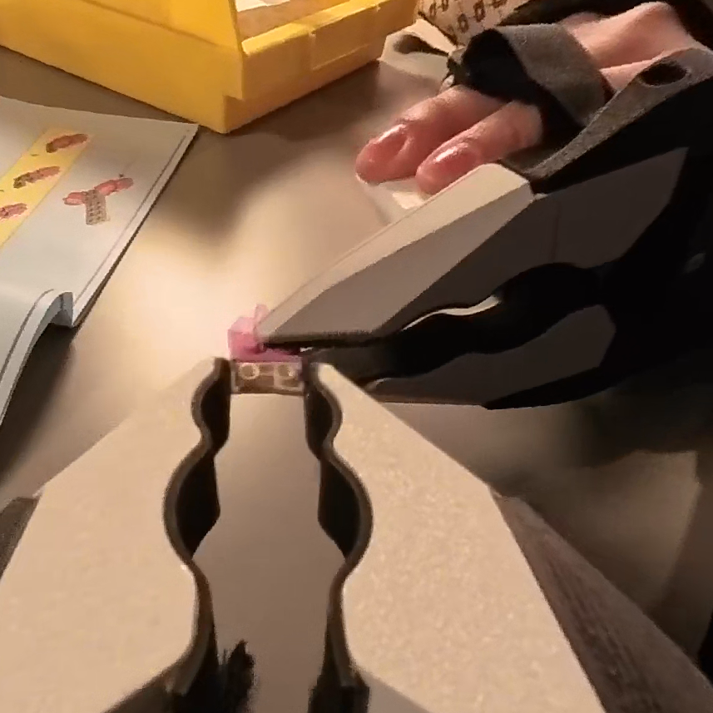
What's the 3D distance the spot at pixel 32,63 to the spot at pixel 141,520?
about 47.5 centimetres
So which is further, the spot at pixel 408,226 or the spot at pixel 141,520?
the spot at pixel 408,226
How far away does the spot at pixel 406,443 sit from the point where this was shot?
about 10.9 centimetres
